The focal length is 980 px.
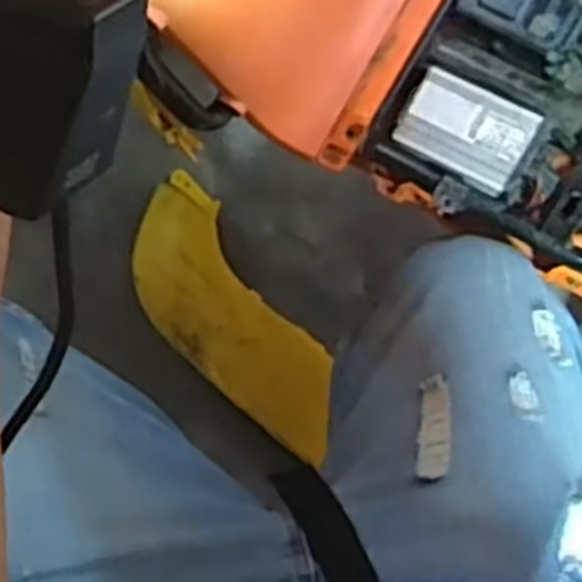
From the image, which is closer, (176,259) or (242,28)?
(242,28)

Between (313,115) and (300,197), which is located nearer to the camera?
(313,115)

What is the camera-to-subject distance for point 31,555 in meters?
0.582

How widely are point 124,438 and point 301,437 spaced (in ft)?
0.886

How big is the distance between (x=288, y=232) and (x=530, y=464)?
43.9 centimetres

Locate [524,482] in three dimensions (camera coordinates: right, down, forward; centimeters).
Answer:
(14.7, 12.0, 62.4)

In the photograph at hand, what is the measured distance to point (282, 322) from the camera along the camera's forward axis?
92.6 cm

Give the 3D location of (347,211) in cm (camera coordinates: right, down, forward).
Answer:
(5.6, -8.0, 100.6)

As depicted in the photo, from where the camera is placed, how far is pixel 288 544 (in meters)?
0.600

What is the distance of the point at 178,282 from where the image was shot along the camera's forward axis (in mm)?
940

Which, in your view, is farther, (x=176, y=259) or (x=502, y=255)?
(x=176, y=259)

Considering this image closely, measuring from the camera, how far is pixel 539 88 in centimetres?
80.7

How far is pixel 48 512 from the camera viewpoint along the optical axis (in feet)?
1.969

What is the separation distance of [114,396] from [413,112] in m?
0.326

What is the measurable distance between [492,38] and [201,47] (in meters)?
0.291

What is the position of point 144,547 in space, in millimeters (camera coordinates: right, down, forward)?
(-90, 158, 596)

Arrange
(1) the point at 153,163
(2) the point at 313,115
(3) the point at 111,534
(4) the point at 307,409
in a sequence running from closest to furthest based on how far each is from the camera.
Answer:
(3) the point at 111,534 < (2) the point at 313,115 < (4) the point at 307,409 < (1) the point at 153,163

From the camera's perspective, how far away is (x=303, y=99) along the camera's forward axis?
2.415 ft

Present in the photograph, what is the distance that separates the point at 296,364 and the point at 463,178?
24.1cm

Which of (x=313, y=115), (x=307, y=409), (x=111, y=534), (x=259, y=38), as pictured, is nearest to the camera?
(x=111, y=534)

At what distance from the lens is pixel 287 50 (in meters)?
0.698

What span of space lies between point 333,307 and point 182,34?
410mm

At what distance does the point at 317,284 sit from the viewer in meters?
0.981
